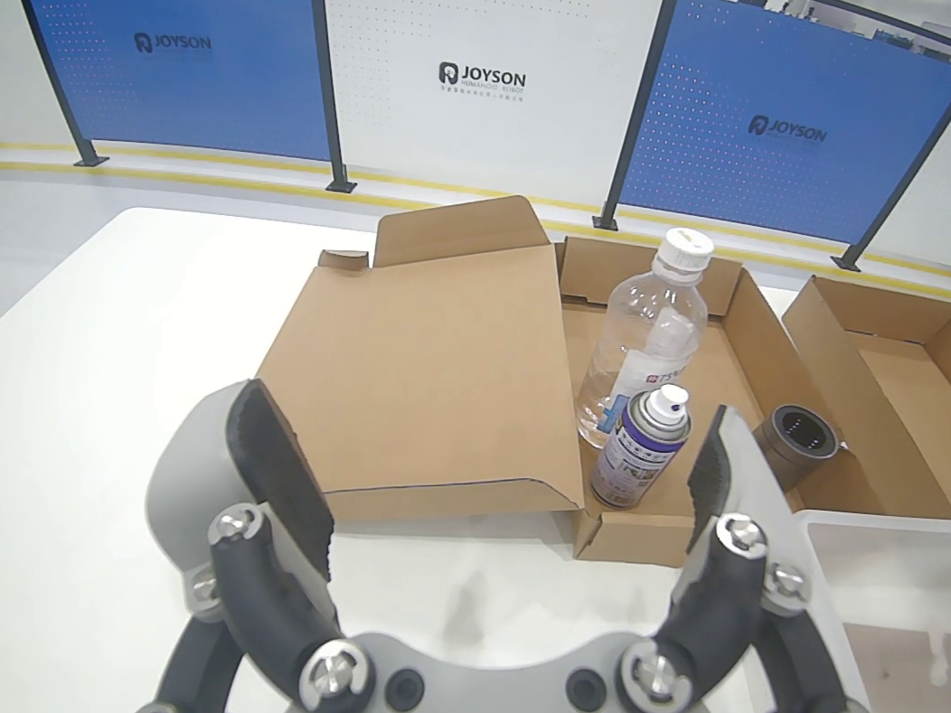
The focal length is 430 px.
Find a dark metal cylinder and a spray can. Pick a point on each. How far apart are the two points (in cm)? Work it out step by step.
Dark metal cylinder: pixel (801, 432), depth: about 32.4 cm
Spray can: pixel (644, 450), depth: about 27.5 cm
Difference across the image: about 13.9 cm
Depth difference = 32.4 - 27.5 = 4.9 cm
Straight-line distance = sqrt(difference across the image^2 + depth difference^2) = sqrt(13.9^2 + 4.9^2) = 14.7 cm
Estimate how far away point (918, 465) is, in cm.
32.1
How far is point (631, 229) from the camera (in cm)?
232.8
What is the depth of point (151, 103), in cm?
209.0
